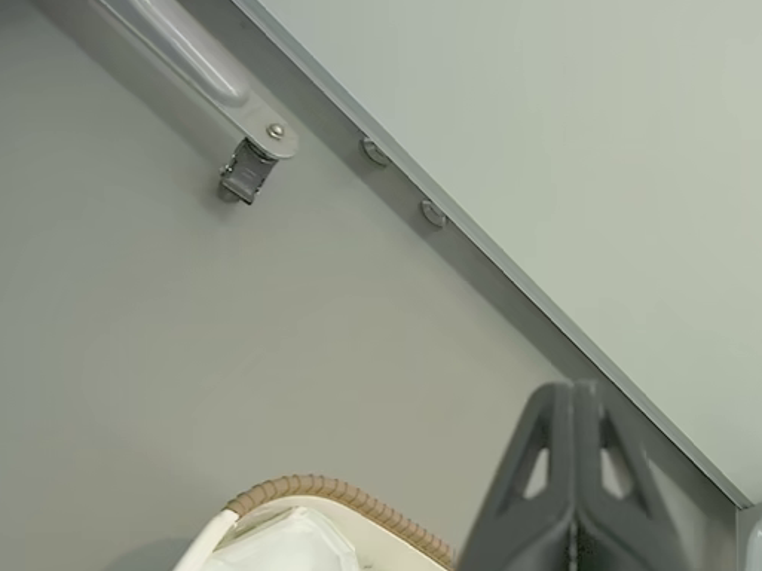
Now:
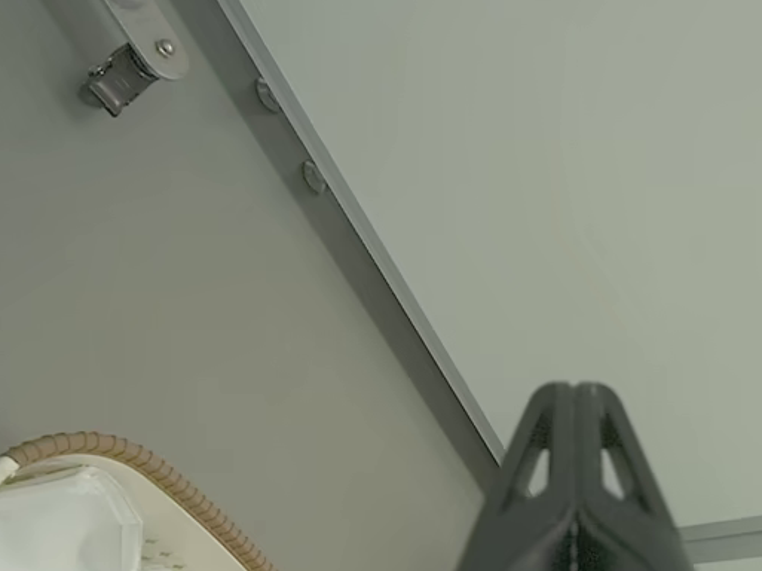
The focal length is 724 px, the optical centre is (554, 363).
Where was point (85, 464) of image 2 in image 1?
[295, 505]
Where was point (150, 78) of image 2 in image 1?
[270, 161]
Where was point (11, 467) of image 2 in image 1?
[232, 518]
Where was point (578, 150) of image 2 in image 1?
[670, 106]
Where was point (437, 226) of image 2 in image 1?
[554, 223]
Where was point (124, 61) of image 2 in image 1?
[245, 154]
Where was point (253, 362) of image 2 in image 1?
[419, 392]
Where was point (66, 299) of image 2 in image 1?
[249, 373]
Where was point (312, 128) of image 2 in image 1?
[418, 165]
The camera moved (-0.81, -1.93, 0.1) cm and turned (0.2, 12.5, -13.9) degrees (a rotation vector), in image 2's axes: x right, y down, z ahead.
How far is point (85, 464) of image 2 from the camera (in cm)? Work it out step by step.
Same point in image 1: (295, 505)
Lens distortion: too large to triangulate
Estimated depth ≈ 37.7 cm
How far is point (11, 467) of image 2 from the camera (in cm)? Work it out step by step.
Same point in image 1: (232, 518)
Lens distortion: too large to triangulate
Estimated depth ≈ 32.2 cm
